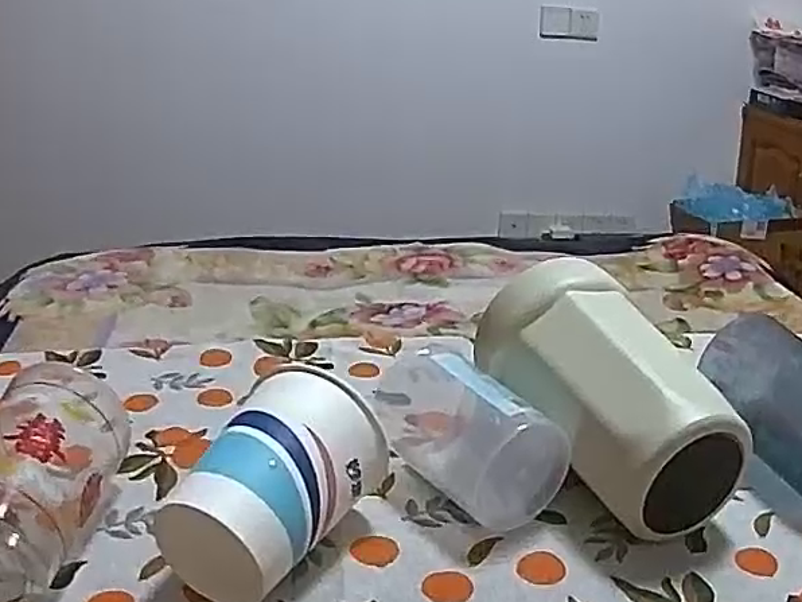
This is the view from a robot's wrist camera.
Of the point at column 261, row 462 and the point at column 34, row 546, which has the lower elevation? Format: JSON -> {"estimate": "point at column 34, row 546"}
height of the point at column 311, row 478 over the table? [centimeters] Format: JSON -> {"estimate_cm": 4.5}
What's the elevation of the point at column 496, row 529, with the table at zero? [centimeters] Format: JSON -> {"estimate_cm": 0.0}
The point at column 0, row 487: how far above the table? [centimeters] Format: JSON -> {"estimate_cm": 5.1}
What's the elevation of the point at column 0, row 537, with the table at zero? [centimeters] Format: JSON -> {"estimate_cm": 3.9}
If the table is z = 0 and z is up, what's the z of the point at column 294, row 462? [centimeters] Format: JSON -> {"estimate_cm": 5.2}
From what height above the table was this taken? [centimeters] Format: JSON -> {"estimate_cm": 22.1}
